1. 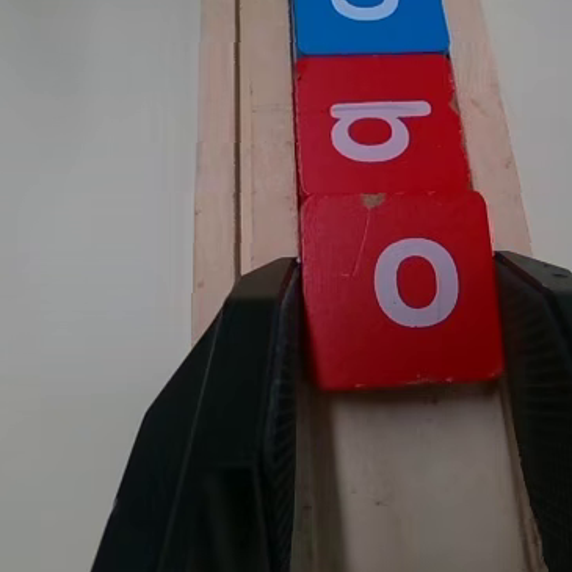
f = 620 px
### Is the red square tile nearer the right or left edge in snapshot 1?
right

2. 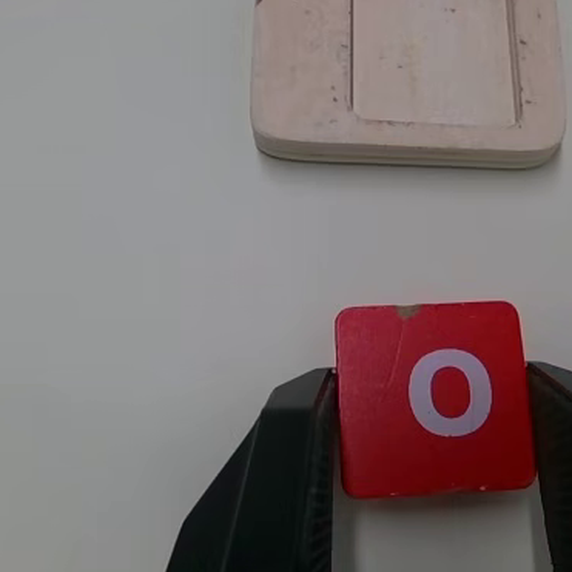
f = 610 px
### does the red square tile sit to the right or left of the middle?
right

